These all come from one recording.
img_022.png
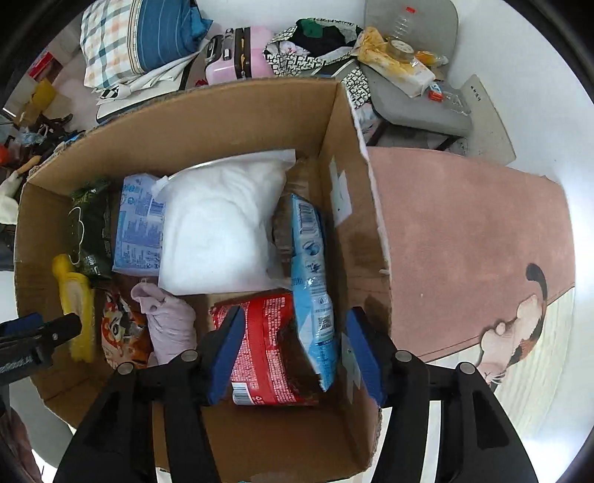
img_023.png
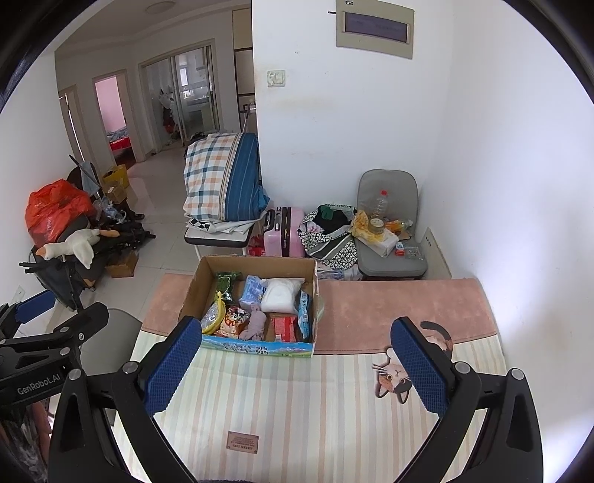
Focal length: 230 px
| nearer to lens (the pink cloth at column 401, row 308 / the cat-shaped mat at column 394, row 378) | cat-shaped mat |
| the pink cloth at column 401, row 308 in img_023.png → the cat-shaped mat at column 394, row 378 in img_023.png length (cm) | 22 |
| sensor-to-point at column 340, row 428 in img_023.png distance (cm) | 41 |
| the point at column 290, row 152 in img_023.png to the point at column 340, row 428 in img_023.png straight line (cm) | 123 |
